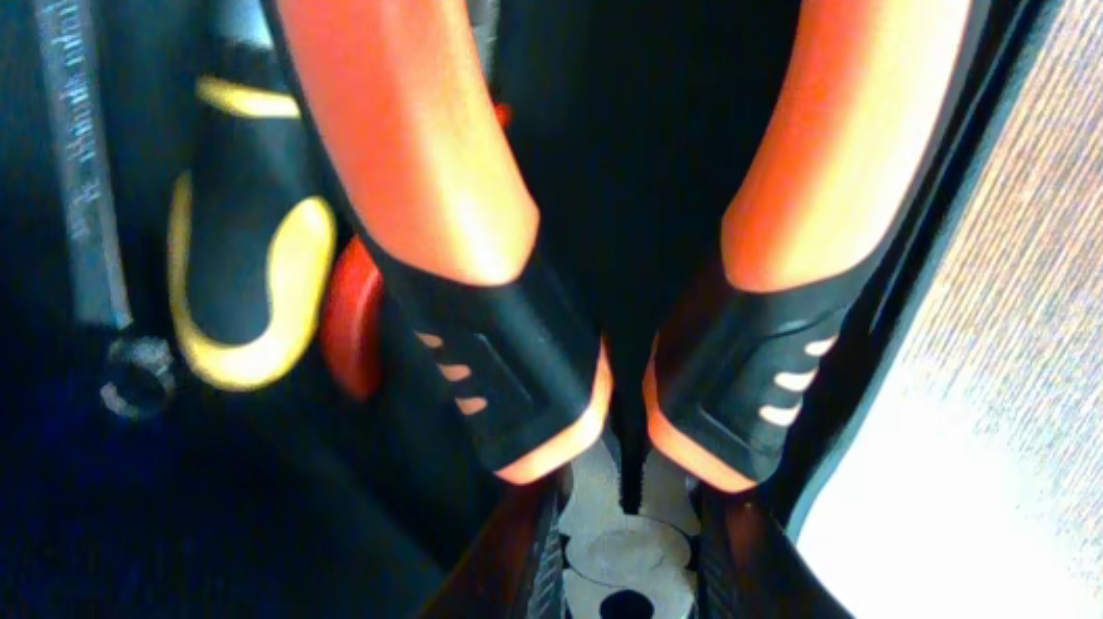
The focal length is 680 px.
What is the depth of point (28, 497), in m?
0.146
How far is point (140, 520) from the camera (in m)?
0.149
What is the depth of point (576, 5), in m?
0.129
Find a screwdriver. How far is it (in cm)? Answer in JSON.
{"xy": [251, 213], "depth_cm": 13.2}
